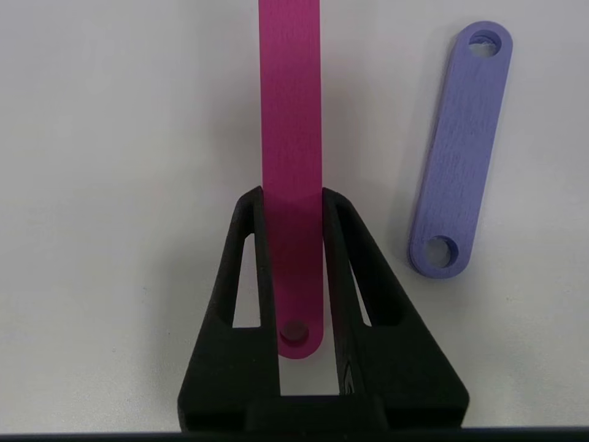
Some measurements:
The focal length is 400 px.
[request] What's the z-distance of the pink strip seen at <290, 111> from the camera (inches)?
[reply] about 4.4 inches
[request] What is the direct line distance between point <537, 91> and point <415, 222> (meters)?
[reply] about 0.064 meters
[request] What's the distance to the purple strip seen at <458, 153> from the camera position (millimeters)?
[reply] about 133 millimeters
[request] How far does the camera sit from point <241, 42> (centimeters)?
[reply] about 15.3 centimeters
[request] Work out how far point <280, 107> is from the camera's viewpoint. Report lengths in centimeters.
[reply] about 11.1 centimeters
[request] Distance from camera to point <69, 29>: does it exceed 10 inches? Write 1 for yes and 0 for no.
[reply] 0
